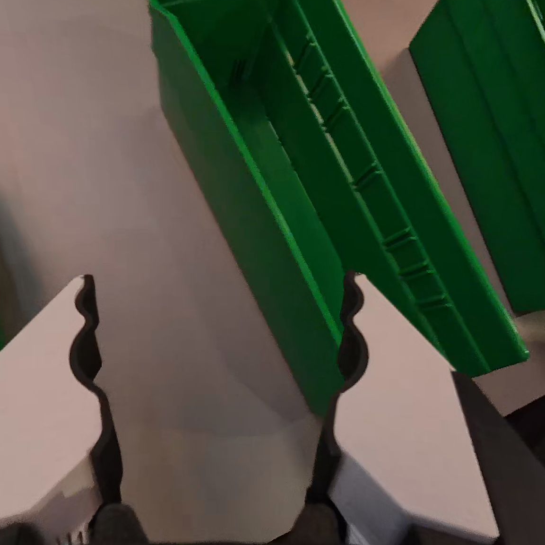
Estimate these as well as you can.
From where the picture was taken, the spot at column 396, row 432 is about 7.4 centimetres away.
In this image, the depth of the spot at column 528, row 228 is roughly 34.0 centimetres.
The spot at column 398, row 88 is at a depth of 39.1 centimetres.
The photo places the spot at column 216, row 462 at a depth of 24.9 centimetres.
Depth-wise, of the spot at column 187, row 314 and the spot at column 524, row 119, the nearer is the spot at column 187, row 314.
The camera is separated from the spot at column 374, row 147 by 25.9 centimetres.
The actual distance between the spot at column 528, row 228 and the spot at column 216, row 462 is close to 30.2 centimetres.
